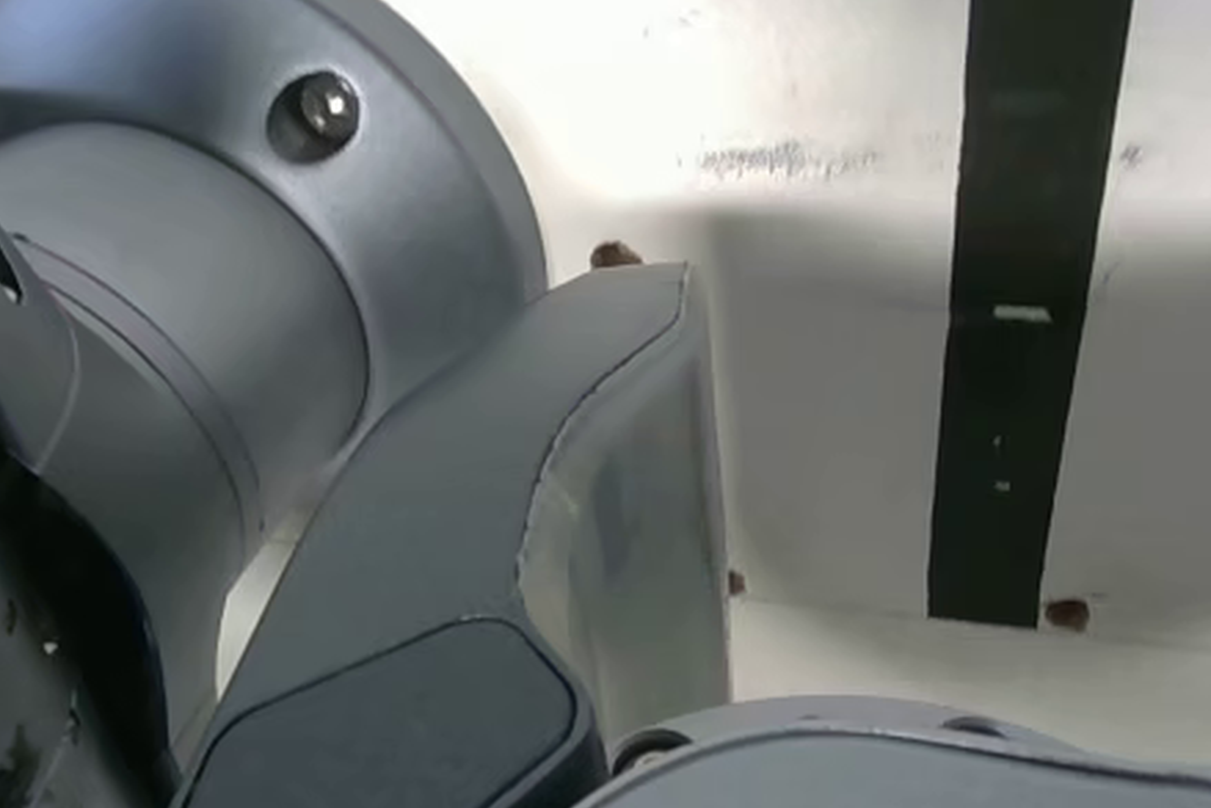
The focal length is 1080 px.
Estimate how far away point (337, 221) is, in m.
0.152
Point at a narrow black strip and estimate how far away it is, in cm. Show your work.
Position in the image: (1033, 180)
Edge pixels: (961, 151), (1108, 173)
Span in the image = √((1108 - 961)² + (173 - 151)²) = 149 px
Actual span ≈ 2.0 cm
Depth = focal length · actual span / span in the image = 1080 · 2.0 / 149 = 14.5 cm
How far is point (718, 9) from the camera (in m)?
0.144
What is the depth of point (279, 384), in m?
0.142
